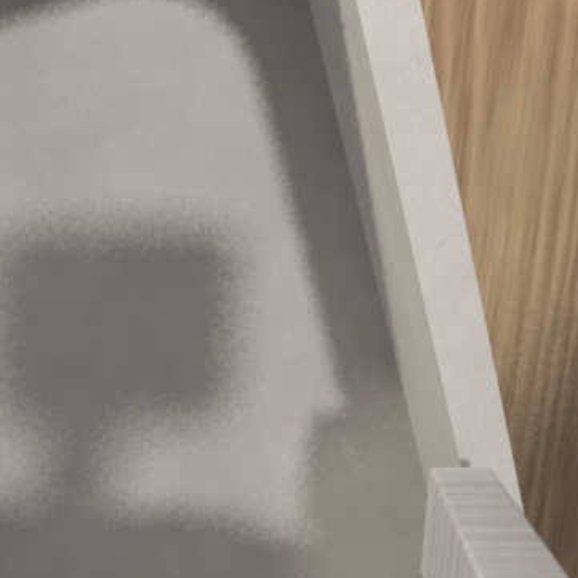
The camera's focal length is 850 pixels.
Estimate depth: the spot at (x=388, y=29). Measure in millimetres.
I'd estimate 103 millimetres.
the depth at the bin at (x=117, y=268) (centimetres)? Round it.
Roughly 20 centimetres from the viewpoint.
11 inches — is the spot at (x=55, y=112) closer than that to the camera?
yes
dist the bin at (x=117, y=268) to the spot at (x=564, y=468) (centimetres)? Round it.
approx 13 centimetres
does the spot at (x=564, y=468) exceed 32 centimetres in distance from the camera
no
